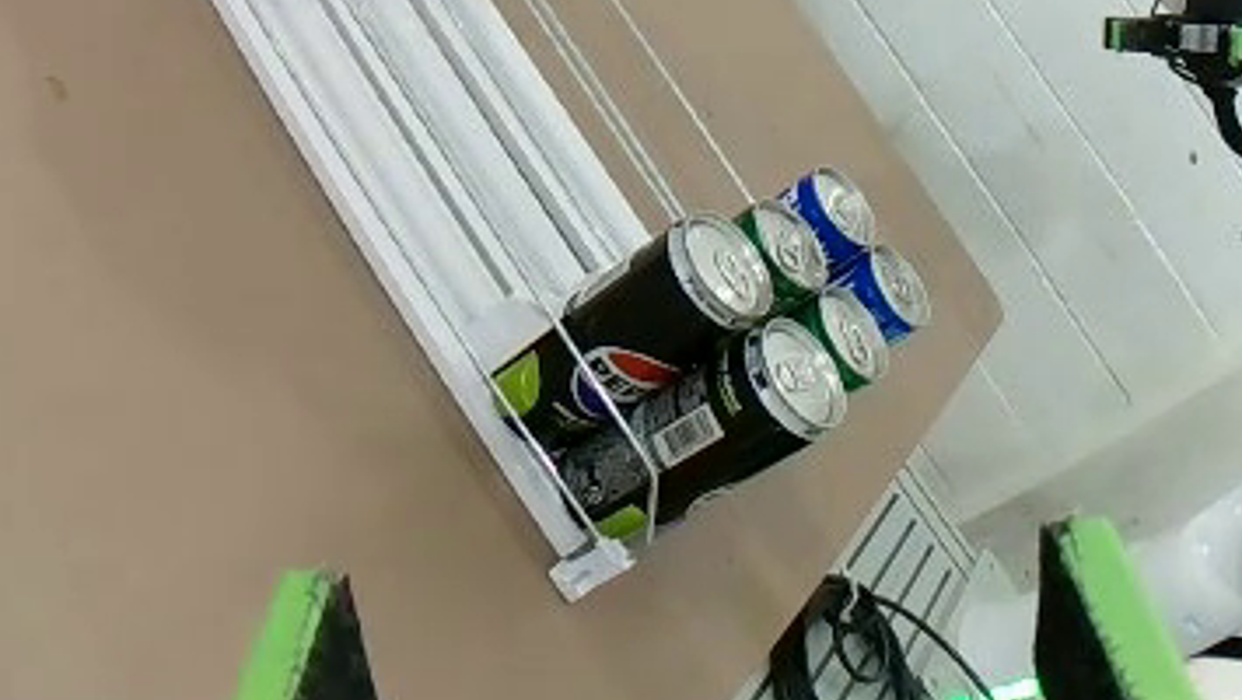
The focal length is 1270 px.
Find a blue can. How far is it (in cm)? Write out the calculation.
Location: (886, 285)
Endpoints: (861, 257), (918, 323)
Apparent span = √((918 - 861)² + (323 - 257)²) = 87 px
Physical span ≈ 4.7 cm
Distance = focal length × physical span / apparent span = 1270 × 4.7 / 87 = 68.6 cm
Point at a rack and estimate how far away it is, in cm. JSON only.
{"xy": [411, 85], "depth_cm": 67.8}
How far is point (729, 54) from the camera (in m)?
1.027
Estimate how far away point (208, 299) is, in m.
0.501
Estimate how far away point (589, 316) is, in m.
0.552
